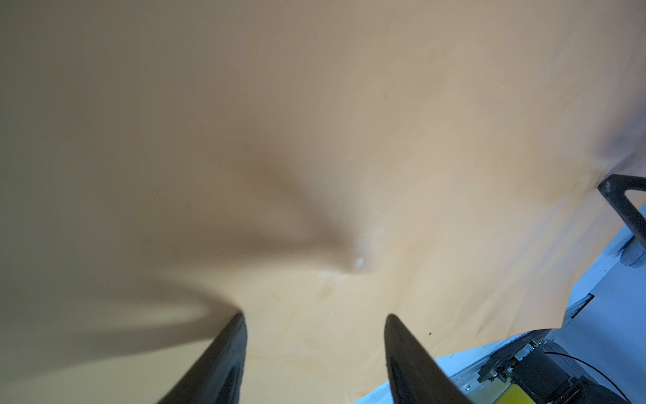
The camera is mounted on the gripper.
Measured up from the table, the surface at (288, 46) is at 0.000 m.
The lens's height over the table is 0.063 m.
